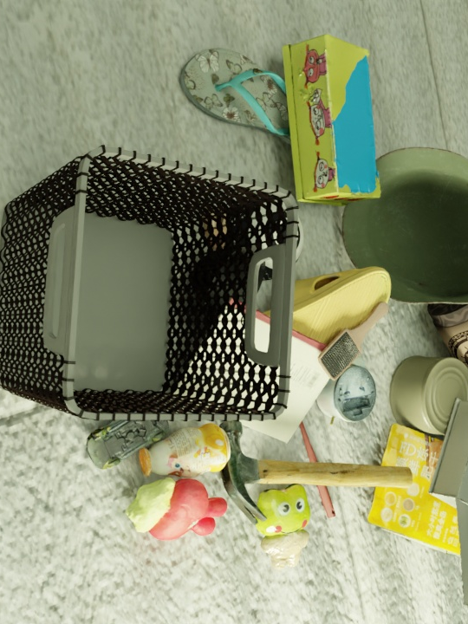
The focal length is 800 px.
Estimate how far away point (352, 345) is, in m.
1.10
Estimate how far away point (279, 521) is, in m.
1.08
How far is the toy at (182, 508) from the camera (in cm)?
99.0
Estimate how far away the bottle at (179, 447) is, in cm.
99.7
